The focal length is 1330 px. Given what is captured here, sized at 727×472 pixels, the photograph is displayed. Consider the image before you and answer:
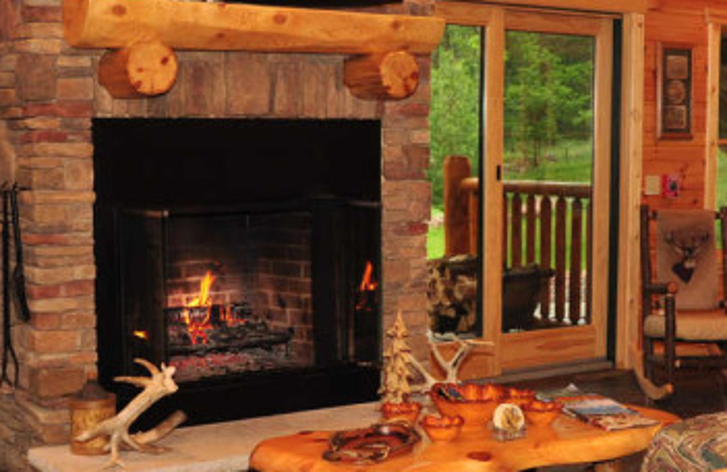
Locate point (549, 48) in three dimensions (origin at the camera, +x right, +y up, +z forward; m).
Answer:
(0.98, 0.99, 6.97)

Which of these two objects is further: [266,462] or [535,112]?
[535,112]

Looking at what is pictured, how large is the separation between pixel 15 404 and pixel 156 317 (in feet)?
1.99

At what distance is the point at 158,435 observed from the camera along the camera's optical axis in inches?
184

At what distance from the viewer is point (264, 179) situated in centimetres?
523

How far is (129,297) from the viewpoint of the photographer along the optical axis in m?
5.00

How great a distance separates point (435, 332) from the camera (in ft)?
22.0

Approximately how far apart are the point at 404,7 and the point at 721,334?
2272mm

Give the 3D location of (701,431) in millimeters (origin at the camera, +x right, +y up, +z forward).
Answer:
(546, -318, 2106)

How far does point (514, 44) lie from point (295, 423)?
8.52ft

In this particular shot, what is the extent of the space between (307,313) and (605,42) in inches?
104

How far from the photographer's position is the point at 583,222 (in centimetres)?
720

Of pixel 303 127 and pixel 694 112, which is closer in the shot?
pixel 303 127

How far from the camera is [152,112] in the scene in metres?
4.92

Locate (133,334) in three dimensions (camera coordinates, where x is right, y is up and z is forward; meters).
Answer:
(-0.84, -0.36, 5.03)

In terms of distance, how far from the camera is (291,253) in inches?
216

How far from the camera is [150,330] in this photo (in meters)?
5.08

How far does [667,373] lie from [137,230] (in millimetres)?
2745

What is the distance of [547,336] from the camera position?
23.4 ft

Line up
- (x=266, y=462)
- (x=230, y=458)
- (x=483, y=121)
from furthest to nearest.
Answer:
(x=483, y=121), (x=230, y=458), (x=266, y=462)

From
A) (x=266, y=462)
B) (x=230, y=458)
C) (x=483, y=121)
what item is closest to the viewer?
(x=266, y=462)

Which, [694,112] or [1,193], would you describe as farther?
[694,112]

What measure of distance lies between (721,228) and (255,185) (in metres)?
3.01
